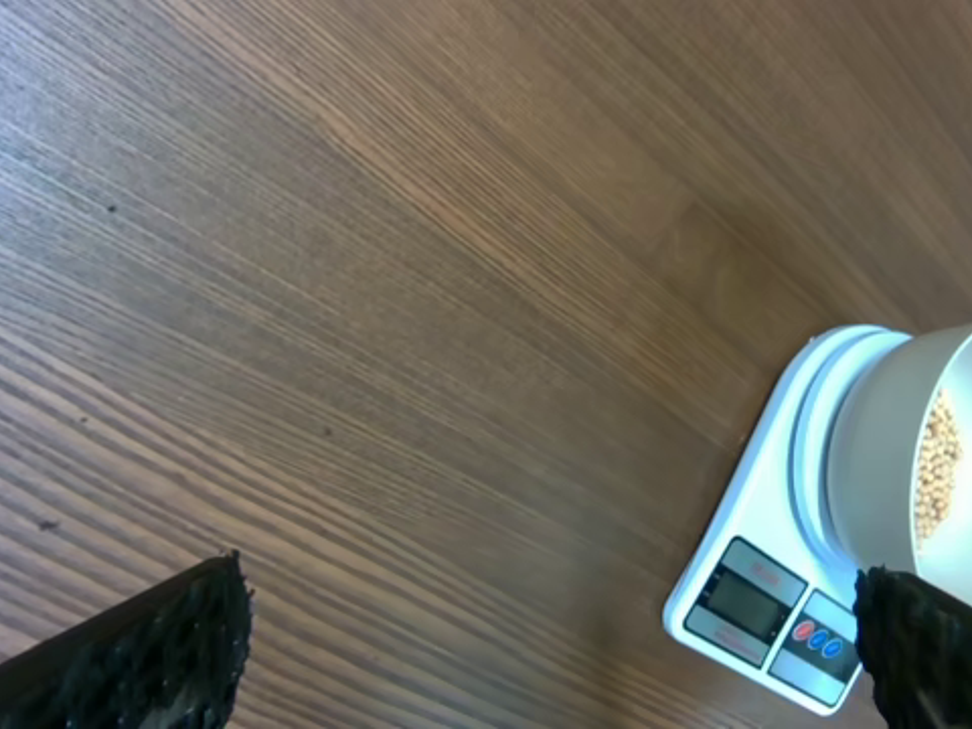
> Is the grey display at column 748, row 596 within a radius of 50 cm around the gripper fingertips? Format: JSON
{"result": true}
> I need the approach-axis distance from the fingertips to the beans at column 936, row 476. Use centimeters. No need to be exact. Format: JSON
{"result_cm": 25}
> What left-right shift would put the TCP in line with the scale at column 788, row 470? Use centimeters. No need to be exact. Format: JSON Positive means right.
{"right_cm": 12}
> how far in front of the tool tip is the scale at column 788, row 470, along the approach
Use centimeters. No need to be exact. Format: JSON
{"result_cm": 22}
> I'd like the distance from the camera to the bowl at column 871, row 466. Use centimeters. No need to be exact. Format: JSON
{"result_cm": 31}
> side-to-side offset of the bowl at column 871, row 466 from fingertips
Use centimeters. No need to be exact. Format: JSON Count right as positive.
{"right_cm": 14}
